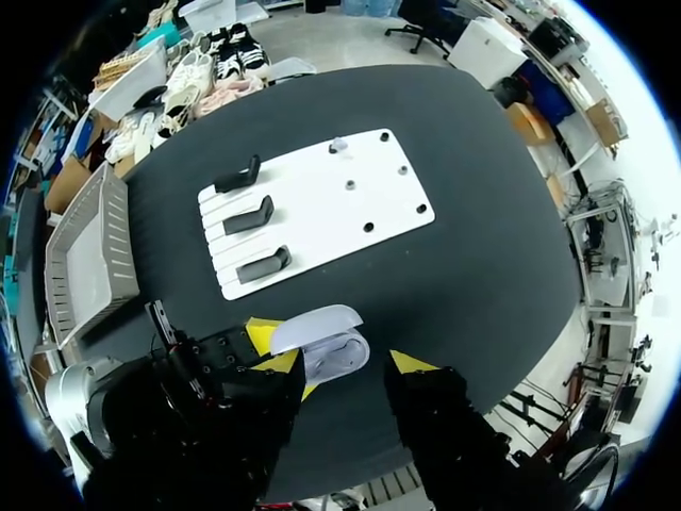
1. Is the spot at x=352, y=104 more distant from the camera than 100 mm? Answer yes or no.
Yes
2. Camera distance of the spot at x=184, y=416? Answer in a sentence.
Along the camera's viewing axis, the spot at x=184, y=416 is 97 mm out.
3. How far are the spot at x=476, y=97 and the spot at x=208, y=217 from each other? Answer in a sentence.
The straight-line distance between the spot at x=476, y=97 and the spot at x=208, y=217 is 590 mm.
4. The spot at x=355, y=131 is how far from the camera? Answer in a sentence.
From the viewpoint of this photo, the spot at x=355, y=131 is 294 mm away.
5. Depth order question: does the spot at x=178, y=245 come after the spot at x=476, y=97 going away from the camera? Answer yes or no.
No
